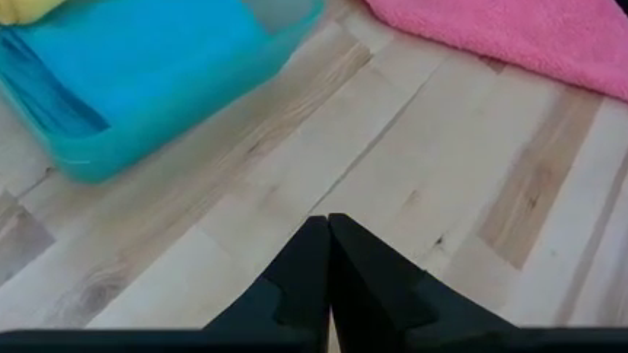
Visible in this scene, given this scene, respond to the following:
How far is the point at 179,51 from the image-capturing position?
0.27 meters

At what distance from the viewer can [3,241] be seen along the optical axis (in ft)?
0.76

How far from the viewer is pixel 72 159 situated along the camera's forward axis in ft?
0.74

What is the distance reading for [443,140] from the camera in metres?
0.36

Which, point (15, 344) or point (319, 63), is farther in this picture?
point (319, 63)

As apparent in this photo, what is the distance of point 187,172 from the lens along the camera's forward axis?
28.3cm

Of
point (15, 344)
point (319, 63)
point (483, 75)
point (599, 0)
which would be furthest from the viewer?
point (599, 0)

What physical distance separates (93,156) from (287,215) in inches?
4.67

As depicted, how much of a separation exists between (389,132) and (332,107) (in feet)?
0.15

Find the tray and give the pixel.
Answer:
(292, 25)

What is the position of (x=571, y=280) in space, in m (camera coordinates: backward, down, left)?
(-0.348, 0.073, -0.181)

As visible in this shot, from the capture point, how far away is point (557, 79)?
1.464 ft

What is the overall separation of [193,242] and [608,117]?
0.39m

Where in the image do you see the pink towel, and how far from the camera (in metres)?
[526, 10], 0.462 metres

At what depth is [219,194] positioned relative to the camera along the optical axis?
284 millimetres

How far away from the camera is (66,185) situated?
254mm

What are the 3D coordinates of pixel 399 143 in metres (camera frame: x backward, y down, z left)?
(-0.349, -0.024, -0.062)

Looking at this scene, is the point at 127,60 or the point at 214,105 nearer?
the point at 127,60

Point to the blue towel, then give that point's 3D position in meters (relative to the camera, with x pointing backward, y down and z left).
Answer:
(139, 32), at (-0.264, -0.083, 0.102)

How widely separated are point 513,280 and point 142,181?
0.25m
